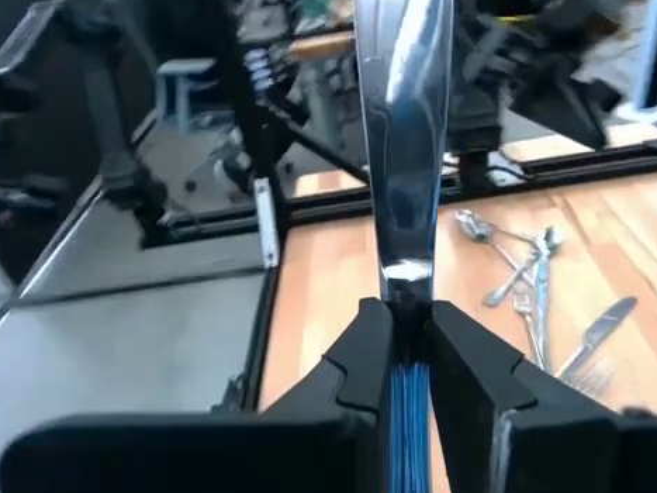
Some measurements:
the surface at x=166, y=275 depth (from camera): 2.3 metres
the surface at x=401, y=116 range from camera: 0.1 metres
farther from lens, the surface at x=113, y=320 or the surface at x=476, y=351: the surface at x=113, y=320
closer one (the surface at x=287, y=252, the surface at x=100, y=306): the surface at x=287, y=252
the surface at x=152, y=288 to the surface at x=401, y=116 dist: 2.3 metres
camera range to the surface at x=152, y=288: 2.3 metres
